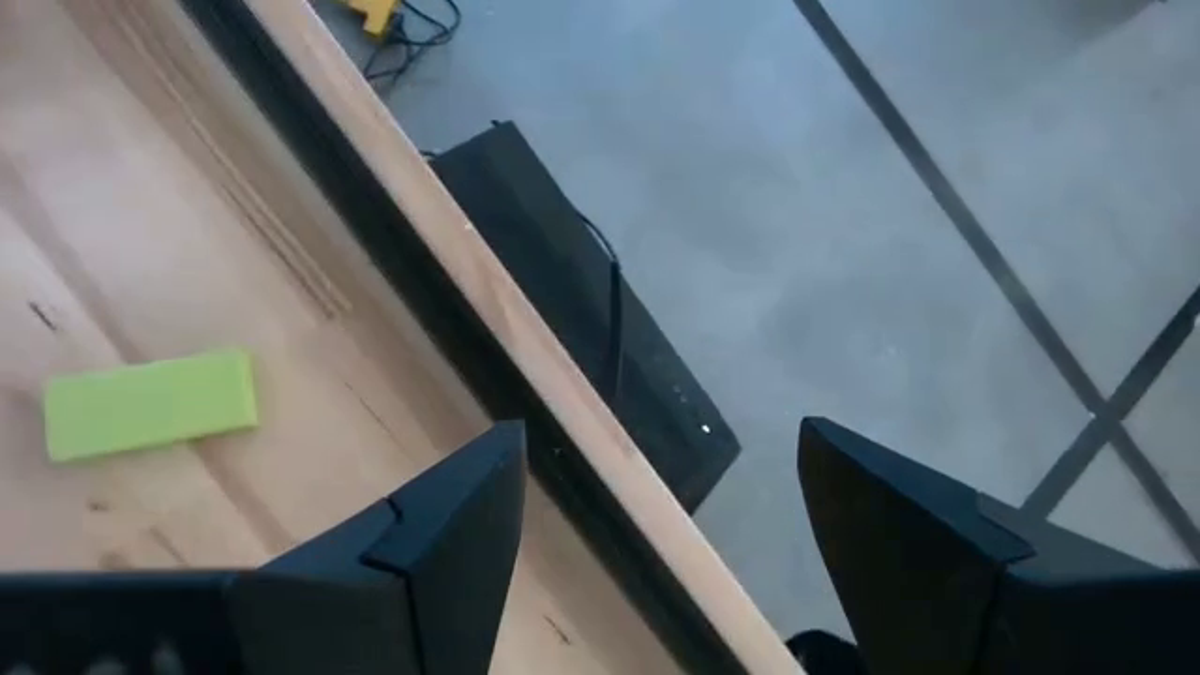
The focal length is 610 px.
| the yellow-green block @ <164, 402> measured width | 1.2 in |
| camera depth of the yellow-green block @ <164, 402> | 8.4 in |
